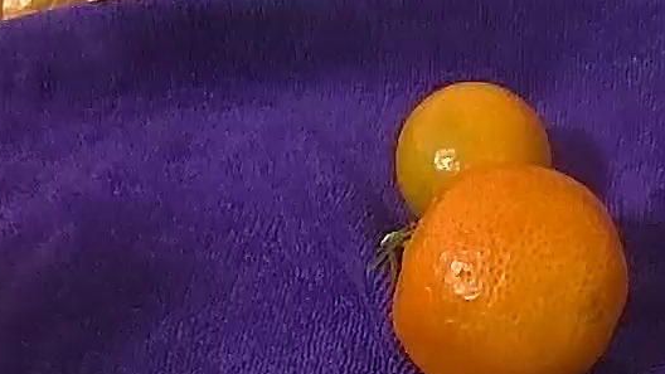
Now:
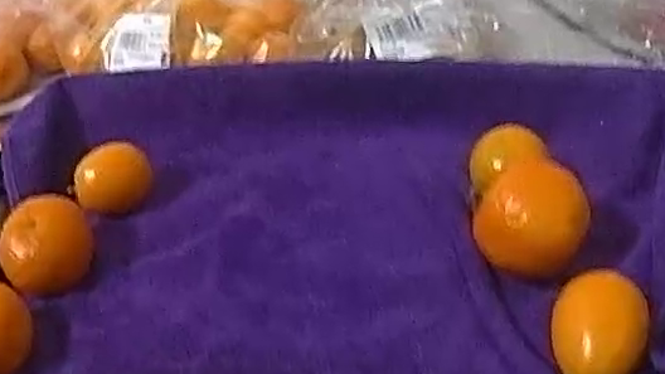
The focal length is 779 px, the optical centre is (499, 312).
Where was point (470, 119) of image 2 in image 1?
[406, 69]
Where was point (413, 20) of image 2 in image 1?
out of view
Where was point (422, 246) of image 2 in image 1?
[314, 328]
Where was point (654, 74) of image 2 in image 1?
out of view
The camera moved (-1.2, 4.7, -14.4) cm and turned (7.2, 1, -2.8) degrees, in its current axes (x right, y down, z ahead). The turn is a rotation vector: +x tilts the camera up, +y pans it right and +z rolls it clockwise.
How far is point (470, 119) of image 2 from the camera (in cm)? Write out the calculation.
Same point in image 1: (406, 69)
Lens distortion: too large to triangulate
Depth: about 34.7 cm
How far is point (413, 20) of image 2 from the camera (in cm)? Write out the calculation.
Same point in image 1: out of view, so can't triangulate
Depth: about 35.6 cm
